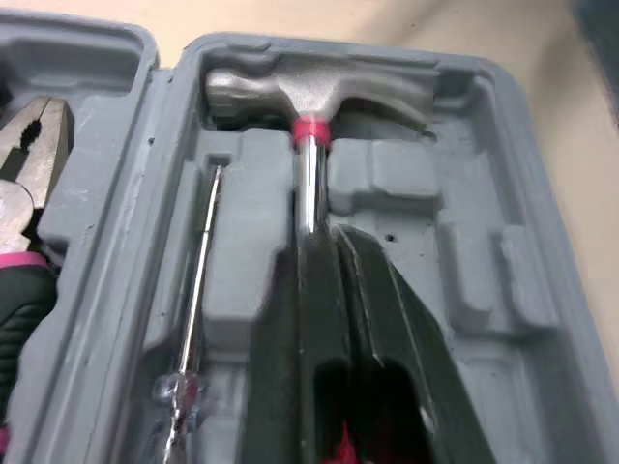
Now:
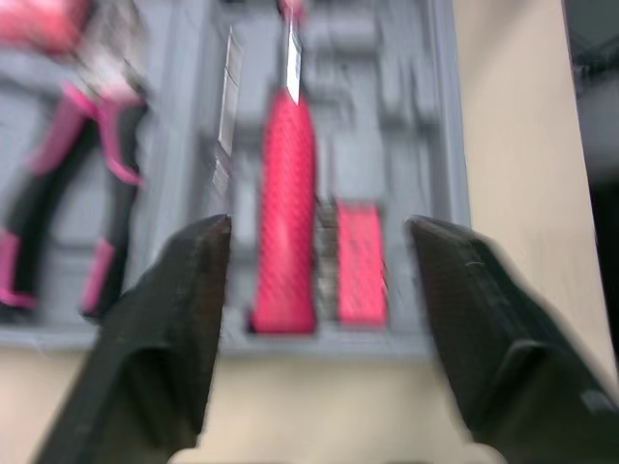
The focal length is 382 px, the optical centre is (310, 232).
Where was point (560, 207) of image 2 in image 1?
out of view
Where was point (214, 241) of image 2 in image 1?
on the gripper
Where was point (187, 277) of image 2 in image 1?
on the gripper
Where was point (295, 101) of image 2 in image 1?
hidden
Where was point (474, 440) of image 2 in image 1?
on the gripper
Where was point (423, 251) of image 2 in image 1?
on the gripper
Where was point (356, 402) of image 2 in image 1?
out of view
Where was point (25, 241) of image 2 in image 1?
out of view
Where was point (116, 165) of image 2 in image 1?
out of view
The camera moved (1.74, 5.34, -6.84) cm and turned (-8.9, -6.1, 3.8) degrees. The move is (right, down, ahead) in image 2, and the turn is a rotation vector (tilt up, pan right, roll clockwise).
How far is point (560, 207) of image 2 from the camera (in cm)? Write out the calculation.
In image 1: out of view, so can't triangulate
Depth by eye ≈ 16.6 cm
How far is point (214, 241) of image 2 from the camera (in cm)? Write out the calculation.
In image 1: it moves with the camera, so can't triangulate
Depth by eye ≈ 8.2 cm
